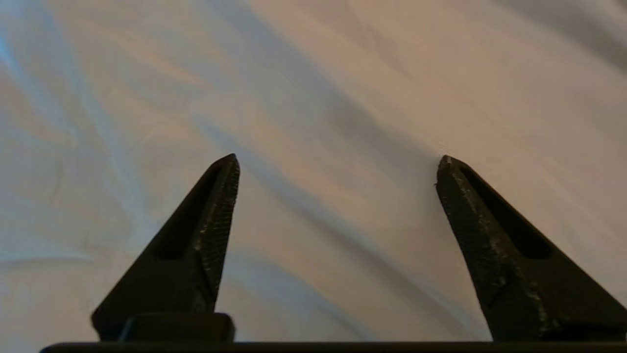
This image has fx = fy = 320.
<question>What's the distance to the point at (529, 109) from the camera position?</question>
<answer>18.6 cm</answer>
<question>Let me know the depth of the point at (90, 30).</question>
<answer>18.6 cm</answer>
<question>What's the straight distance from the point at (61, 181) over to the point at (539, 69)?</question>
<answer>28.0 cm</answer>
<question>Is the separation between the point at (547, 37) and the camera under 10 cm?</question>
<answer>no</answer>
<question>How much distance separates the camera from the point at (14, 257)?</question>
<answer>16.3 cm</answer>
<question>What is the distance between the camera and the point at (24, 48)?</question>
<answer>18.7 cm</answer>
